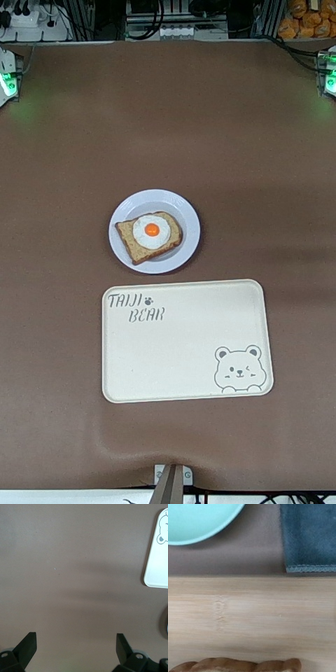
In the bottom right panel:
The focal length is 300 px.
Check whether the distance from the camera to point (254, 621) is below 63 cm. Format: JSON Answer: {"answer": true}
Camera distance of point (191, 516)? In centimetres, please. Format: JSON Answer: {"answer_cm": 26.7}
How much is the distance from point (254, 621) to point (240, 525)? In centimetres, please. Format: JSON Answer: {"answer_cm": 8.9}
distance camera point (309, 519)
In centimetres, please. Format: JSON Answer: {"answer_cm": 26.4}
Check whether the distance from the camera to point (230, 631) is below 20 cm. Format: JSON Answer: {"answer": false}
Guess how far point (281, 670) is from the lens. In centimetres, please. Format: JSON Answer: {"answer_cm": 26.9}
